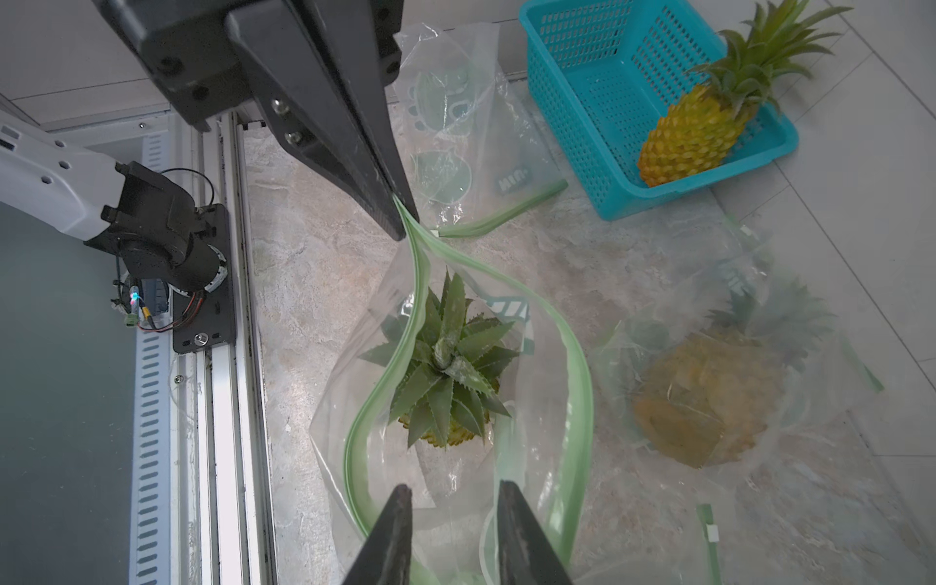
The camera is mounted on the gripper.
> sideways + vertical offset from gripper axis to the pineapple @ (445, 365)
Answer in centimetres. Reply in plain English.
Move 0.6 centimetres to the left and 2.9 centimetres down.
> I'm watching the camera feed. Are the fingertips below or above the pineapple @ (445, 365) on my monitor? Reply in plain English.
In the frame, the fingertips are below the pineapple @ (445, 365).
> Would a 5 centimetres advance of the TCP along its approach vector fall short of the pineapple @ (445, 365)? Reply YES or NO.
YES
